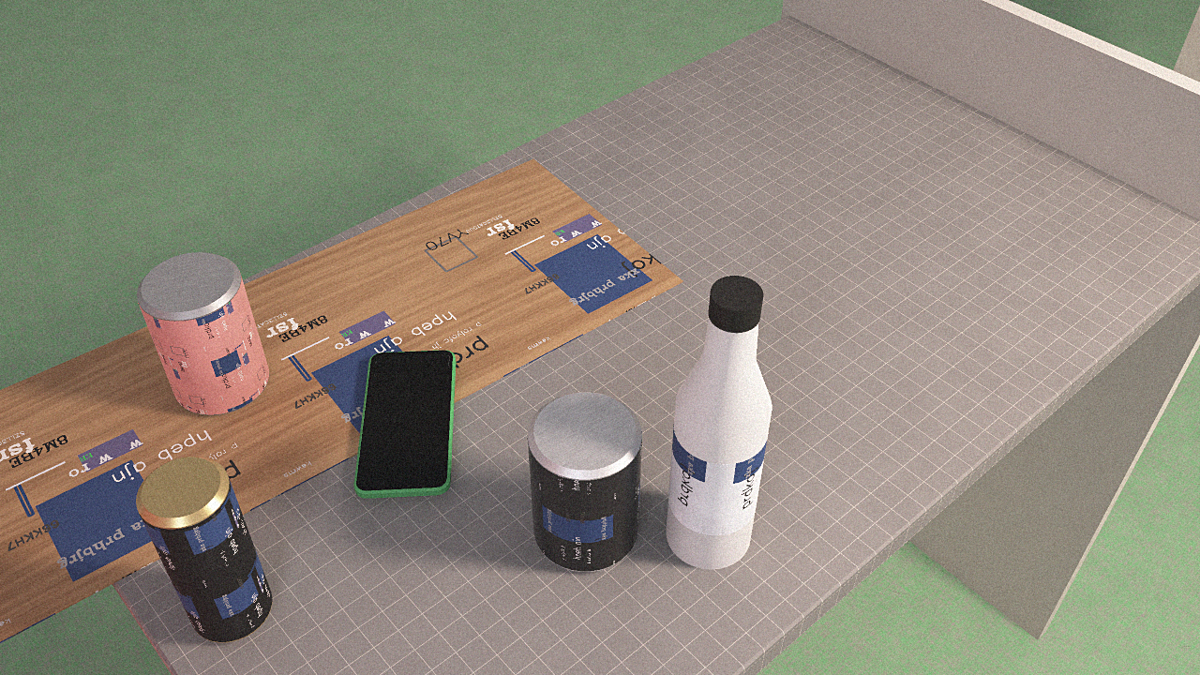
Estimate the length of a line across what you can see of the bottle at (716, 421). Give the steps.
Real size ≈ 5.8 cm
Opposite edges: (674, 418), (768, 426)
Size in pixels = sqrt((768 - 674)^2 + (426 - 418)^2) = 94 px
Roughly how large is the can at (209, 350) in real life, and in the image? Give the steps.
Real size ≈ 12.6 cm
Opposite edges: (178, 255), (230, 412)
Size in pixels = sqrt((230 - 178)^2 + (412 - 255)^2) = 165 px
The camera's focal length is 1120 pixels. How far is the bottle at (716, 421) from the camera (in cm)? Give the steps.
Depth = focal length * real size / size in pixels = 1120 * 5.8 / 94 = 69.1 cm
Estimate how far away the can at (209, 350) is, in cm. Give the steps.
Depth = focal length * real size / size in pixels = 1120 * 12.6 / 165 = 85.5 cm
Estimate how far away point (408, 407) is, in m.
0.866
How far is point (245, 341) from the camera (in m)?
0.841
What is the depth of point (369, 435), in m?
0.845
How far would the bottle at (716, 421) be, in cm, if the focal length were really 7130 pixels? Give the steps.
Depth = focal length * real size / size in pixels = 7130 * 5.8 / 94 = 439.9 cm
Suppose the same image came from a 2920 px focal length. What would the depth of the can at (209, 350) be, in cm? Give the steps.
Depth = focal length * real size / size in pixels = 2920 * 12.6 / 165 = 223.0 cm
